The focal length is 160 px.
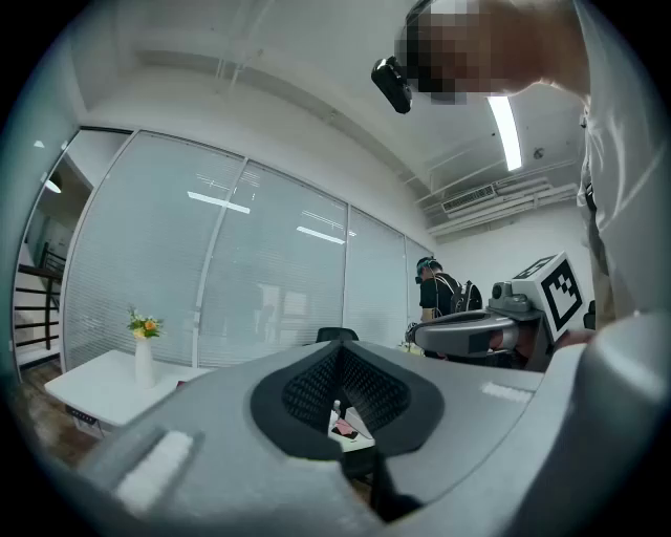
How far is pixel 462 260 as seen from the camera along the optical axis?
2.57m

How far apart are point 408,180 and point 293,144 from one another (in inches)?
80.43

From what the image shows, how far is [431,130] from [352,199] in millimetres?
1536

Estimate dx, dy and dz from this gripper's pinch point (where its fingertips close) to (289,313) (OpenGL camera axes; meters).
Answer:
(-0.359, -0.297, -1.006)

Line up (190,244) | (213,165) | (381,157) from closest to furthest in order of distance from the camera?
(190,244) < (213,165) < (381,157)

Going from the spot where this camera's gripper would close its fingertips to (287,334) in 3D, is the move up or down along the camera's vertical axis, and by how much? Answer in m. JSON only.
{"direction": "down", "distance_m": 0.446}

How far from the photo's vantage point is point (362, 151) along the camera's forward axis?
6.769 feet

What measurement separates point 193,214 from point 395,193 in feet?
8.49

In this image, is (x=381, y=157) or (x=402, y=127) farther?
(x=381, y=157)

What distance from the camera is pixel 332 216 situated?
1.51 meters

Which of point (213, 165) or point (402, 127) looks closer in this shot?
point (213, 165)

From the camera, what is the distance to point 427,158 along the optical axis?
6.423 ft

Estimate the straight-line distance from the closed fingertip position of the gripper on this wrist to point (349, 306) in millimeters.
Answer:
1355

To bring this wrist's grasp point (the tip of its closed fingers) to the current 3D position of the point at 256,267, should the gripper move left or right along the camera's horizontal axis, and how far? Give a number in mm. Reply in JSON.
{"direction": "left", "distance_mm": 574}

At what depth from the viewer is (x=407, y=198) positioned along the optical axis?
2568 millimetres

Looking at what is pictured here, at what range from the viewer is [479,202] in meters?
1.95

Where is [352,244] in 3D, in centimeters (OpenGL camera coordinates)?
(15.7, 21.3, -158.8)

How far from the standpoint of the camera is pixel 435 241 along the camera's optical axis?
9.881 feet

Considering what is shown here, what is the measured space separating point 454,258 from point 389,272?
190.5 cm

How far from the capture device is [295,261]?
120.9cm

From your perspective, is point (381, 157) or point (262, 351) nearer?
point (262, 351)

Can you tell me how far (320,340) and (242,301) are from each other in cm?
59.3

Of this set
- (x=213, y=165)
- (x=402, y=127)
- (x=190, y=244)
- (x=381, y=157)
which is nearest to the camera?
(x=190, y=244)

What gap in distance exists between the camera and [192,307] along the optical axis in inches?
29.46

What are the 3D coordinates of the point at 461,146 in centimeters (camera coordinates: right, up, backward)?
(179.2, 172.4, -159.0)

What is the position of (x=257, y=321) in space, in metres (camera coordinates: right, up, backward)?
(-0.543, -0.379, -0.975)

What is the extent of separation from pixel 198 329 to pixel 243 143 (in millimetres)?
1513
